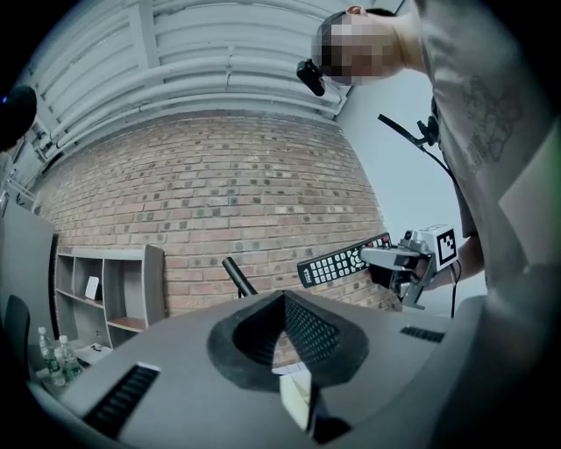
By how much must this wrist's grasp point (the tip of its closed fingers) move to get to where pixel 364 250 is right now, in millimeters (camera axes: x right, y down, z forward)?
(138, -7, 100)

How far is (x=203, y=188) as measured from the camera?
615mm

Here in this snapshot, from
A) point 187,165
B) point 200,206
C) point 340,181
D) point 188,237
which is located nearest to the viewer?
point 188,237

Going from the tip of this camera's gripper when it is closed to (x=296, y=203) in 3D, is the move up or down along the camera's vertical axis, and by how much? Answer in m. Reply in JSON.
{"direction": "up", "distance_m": 0.165}

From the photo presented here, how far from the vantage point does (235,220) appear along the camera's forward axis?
60.1cm

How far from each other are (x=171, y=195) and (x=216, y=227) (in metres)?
0.32

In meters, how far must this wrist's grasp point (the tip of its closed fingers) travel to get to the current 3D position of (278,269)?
0.48

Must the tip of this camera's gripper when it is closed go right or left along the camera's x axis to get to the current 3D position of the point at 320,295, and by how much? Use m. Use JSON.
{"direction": "right", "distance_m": 0.177}

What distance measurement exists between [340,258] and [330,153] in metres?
1.01

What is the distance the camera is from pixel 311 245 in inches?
25.49

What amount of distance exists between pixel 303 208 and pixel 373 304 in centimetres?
70.8

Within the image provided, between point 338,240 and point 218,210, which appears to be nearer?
point 218,210

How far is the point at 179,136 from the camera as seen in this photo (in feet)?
2.29

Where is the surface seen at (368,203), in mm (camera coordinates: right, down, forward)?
(638, -151, 862)

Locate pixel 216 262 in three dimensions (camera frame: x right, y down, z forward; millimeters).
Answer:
(-278, 163, 520)

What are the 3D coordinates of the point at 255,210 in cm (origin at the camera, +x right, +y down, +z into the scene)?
(-12.7, -6.7, 64.0)

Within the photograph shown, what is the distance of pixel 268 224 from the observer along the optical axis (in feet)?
2.07

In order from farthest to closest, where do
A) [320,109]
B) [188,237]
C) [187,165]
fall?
[320,109]
[187,165]
[188,237]

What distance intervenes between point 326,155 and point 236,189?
2.407 feet

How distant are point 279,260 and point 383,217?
859 millimetres

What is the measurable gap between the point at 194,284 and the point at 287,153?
0.91m

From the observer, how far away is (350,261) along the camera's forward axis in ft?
0.74

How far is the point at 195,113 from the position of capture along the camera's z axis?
812 mm

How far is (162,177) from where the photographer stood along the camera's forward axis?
1.900 feet

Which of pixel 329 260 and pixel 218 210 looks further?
pixel 218 210

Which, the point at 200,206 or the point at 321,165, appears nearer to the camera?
the point at 200,206

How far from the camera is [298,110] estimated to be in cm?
111.9
